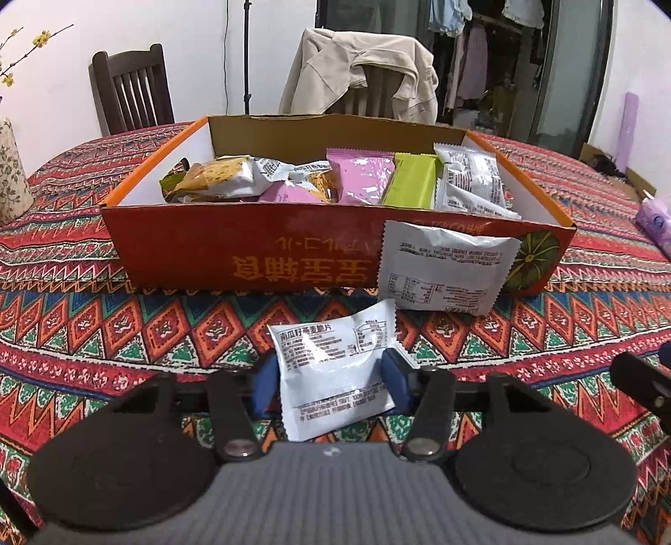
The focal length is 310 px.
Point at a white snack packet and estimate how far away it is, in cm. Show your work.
Pixel: (336, 375)
Endpoints: (328, 320), (352, 423)
Span in the image = sqrt((352 - 328)**2 + (423 - 320)**2) = 106 px
Actual span ~ 5.1 cm
Depth = focal length * actual span / span in the image = 310 * 5.1 / 106 = 14.9 cm
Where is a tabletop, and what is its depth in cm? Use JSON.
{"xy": [126, 331], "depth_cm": 17.0}
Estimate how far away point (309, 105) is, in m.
0.982
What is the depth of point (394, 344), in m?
0.163
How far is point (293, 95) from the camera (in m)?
1.001
